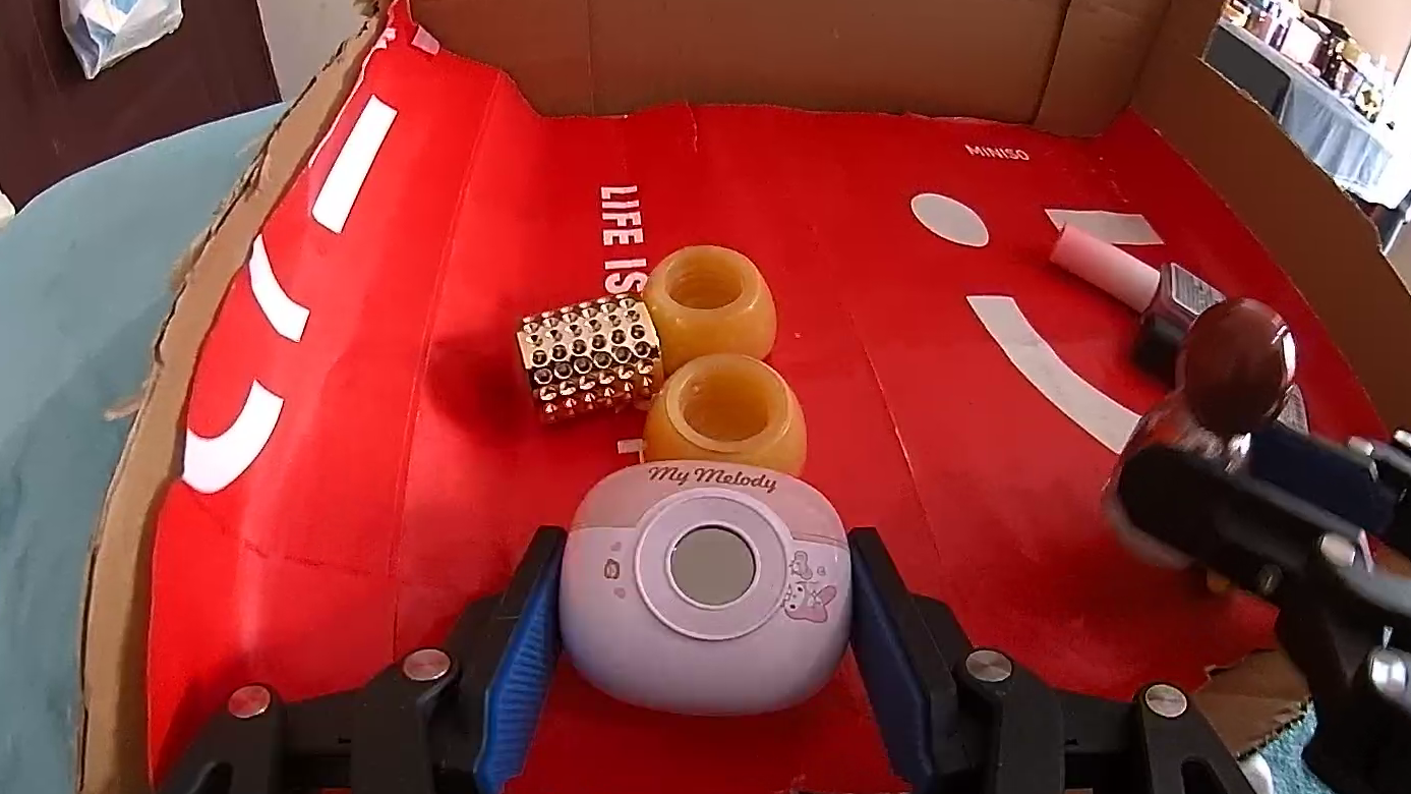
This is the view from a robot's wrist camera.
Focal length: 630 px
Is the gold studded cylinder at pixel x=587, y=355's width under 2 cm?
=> no
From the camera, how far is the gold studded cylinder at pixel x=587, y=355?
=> approx. 13.5 cm
